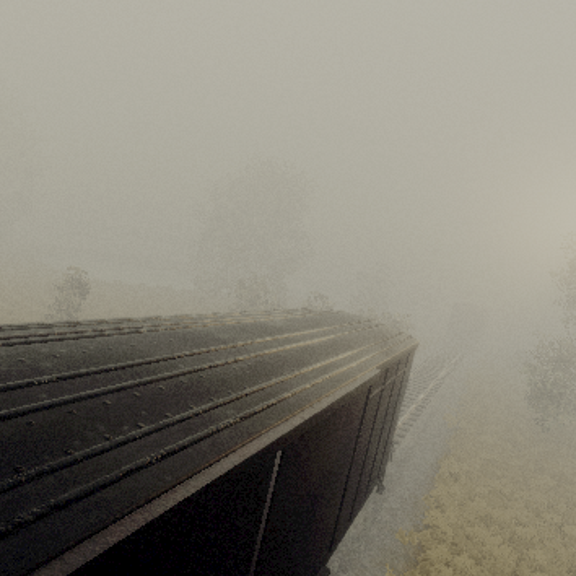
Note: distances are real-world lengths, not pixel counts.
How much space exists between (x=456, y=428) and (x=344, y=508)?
58.8 feet

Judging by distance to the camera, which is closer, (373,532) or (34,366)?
(34,366)

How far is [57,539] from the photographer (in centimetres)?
235

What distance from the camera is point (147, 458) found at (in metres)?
3.23

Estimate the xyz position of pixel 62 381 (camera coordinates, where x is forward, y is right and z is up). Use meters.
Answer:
(3.84, -1.67, -0.71)

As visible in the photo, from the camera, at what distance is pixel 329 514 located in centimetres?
811

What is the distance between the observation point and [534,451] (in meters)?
23.9

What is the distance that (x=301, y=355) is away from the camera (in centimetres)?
726

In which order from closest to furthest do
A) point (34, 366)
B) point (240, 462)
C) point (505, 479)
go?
point (240, 462)
point (34, 366)
point (505, 479)

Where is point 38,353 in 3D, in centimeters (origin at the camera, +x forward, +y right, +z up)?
(431, -207, -56)

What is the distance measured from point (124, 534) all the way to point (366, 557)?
1085 cm

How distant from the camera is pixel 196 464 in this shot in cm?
343

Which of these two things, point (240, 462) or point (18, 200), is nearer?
point (240, 462)

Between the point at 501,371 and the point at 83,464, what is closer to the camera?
the point at 83,464

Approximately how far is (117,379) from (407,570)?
10.6 metres

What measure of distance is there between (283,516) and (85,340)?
2.82 metres

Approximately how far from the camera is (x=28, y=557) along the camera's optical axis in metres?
2.19

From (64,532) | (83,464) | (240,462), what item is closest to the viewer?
(64,532)
